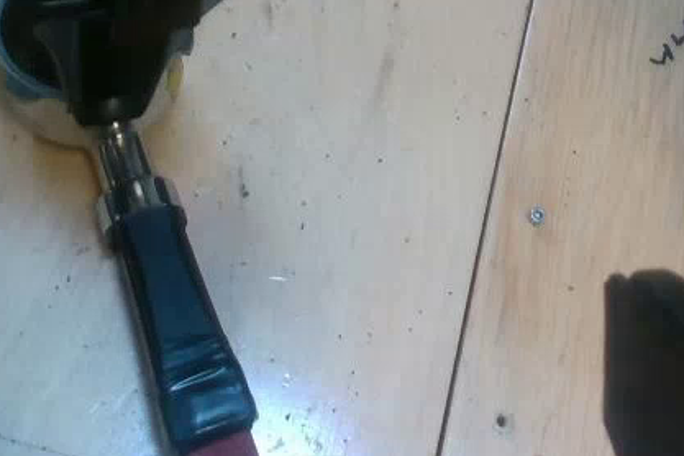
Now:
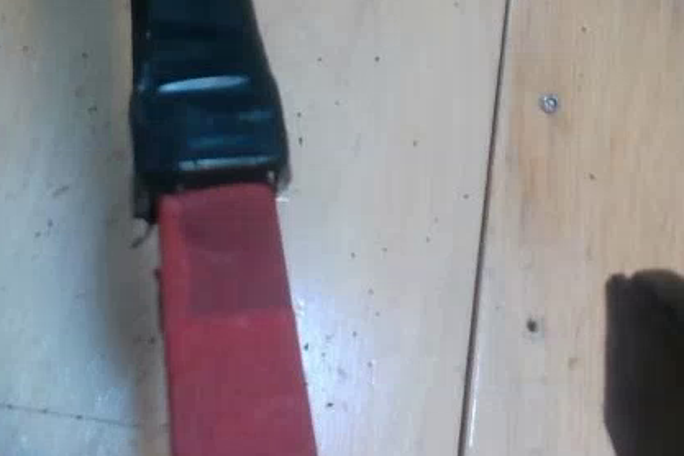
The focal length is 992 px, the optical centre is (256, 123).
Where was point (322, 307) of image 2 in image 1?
[306, 381]
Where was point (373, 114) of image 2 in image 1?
[372, 209]
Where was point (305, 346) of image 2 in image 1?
[287, 416]
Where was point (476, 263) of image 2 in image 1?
[454, 356]
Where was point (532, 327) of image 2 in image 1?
[501, 422]
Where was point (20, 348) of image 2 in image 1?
[28, 389]
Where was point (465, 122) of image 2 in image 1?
[456, 225]
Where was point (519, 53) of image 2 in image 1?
[512, 167]
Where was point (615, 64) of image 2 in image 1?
[602, 186]
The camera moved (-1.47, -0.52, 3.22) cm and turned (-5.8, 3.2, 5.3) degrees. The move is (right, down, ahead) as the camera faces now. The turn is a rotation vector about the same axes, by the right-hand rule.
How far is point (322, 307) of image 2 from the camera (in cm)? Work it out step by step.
Match in image 1: (306, 381)
Lens distortion: small
Without the rotation = (306, 381) rotated by (5.8, -3.2, -5.3) degrees = (269, 273)
Disparity in x = 269 - 322 = -53 px
Pixels from centre = 269 - 256 = 13 px
Depth = (focal length × move right - pixels from centre × move ahead) / disparity = (992 × (-1.47) - 13 × 3.22) / (-53) = (-1458.24 - 41.86) / (-53) = -1500.1 / (-53) = 28.3 cm
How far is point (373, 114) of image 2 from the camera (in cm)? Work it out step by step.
Match in image 1: (372, 209)
Lens distortion: small
Without the rotation = (372, 209) rotated by (5.8, -3.2, -5.3) degrees = (319, 100)
Disparity in x = 319 - 373 = -54 px
Pixels from centre = 319 - 256 = 63 px
Depth = (focal length × move right - pixels from centre × move ahead) / disparity = (992 × (-1.47) - 63 × 3.22) / (-54) = (-1458.24 - 202.86) / (-54) = -1661.1 / (-54) = 30.8 cm
